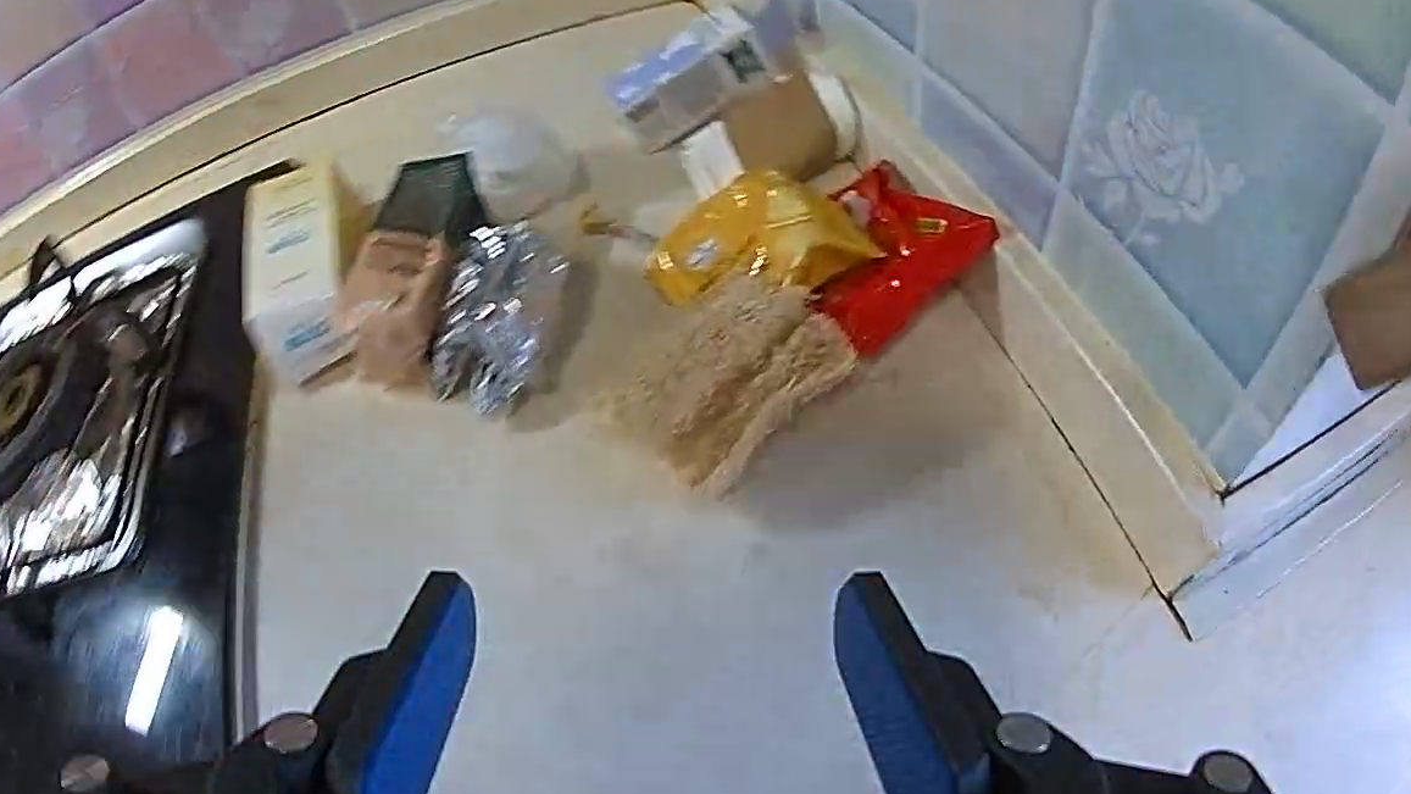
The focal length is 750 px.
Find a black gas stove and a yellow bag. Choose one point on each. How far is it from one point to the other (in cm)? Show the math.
Black gas stove: pixel (43, 406), depth ≈ 29.8 cm
Yellow bag: pixel (756, 242), depth ≈ 28.4 cm
Gap across the image ≈ 36.9 cm
Depth gap = 29.8 − 28.4 = 1.4 cm
Straight-line distance = √(gap across the image² + depth gap²) = √(36.9² + 1.4²) = 36.9 cm
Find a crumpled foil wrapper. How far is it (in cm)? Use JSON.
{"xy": [500, 321], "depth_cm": 27.6}
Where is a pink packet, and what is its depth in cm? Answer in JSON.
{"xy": [396, 303], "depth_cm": 28.5}
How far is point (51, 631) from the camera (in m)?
0.253
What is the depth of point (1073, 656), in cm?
20.3
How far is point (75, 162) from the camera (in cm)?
46.4
